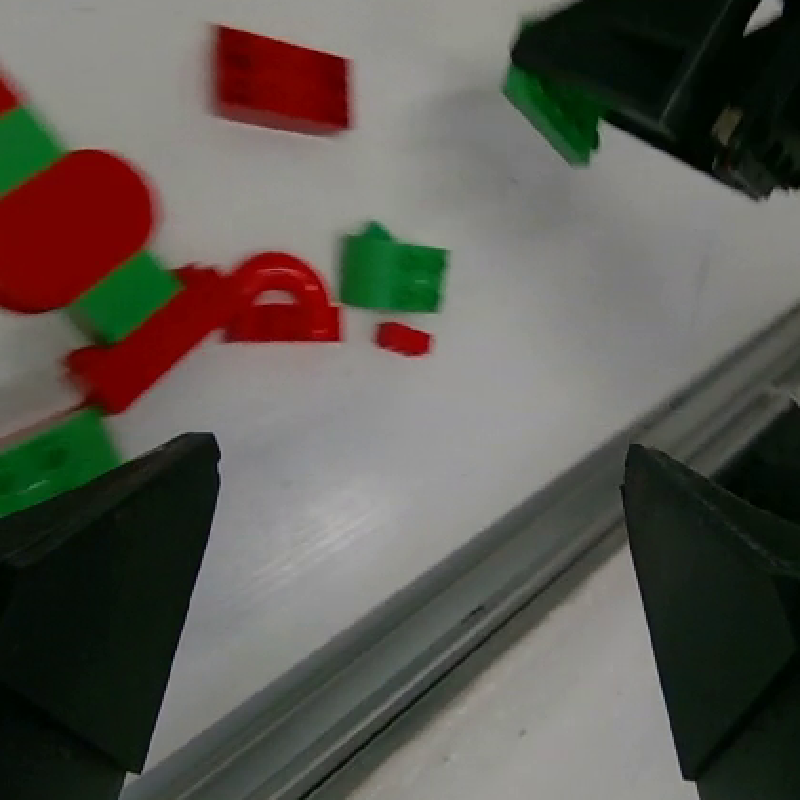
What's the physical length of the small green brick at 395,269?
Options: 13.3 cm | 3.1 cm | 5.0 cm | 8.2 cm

5.0 cm

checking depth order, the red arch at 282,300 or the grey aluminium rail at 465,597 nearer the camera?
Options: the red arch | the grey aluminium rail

the red arch

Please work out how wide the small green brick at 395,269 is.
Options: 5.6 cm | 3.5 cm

3.5 cm

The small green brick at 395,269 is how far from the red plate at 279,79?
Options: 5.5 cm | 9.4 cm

9.4 cm

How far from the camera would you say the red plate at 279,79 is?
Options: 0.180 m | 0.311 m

0.311 m

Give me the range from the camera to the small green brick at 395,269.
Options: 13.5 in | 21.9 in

13.5 in

